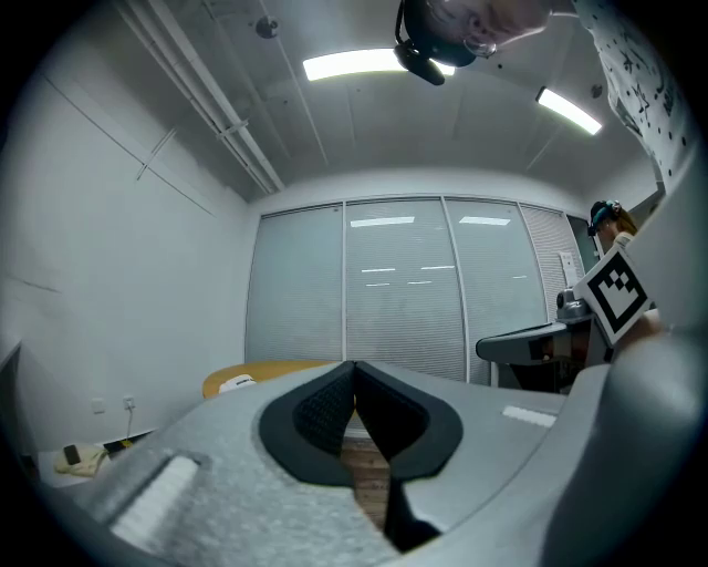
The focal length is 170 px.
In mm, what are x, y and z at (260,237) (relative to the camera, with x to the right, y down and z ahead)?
(-1144, -556, 1906)

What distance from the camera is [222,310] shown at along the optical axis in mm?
1566

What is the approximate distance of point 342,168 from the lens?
6.553 ft

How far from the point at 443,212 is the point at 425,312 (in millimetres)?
1154

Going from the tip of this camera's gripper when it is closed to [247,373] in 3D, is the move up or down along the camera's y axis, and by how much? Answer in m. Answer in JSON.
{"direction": "down", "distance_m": 0.538}

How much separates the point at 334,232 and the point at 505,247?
6.355 feet

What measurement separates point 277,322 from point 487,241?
2405mm

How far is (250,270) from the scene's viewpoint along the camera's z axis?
1778mm

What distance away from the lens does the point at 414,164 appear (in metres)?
1.87

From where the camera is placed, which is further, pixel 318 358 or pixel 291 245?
pixel 291 245

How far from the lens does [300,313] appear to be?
62.43 inches

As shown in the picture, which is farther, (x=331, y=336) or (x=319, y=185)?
(x=319, y=185)

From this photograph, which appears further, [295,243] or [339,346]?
[295,243]

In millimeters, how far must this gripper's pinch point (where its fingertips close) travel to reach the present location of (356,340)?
1422

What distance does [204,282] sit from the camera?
1364 millimetres

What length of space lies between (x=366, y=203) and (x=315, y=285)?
109.2cm

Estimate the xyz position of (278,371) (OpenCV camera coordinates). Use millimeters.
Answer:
(-509, 623, 1019)

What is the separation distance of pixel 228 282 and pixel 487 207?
10.557ft

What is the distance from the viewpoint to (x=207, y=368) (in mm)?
1236

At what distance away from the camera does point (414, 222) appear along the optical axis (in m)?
1.68

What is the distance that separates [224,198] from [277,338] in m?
1.79

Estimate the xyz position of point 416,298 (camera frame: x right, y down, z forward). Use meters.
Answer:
(0.597, 0.154, 1.475)

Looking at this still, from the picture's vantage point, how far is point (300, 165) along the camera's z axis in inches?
84.33

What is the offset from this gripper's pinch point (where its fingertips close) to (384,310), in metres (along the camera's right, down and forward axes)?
(0.289, 0.210, 1.377)

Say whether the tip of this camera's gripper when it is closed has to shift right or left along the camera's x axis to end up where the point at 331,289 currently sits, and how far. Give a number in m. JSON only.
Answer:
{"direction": "left", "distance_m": 0.207}
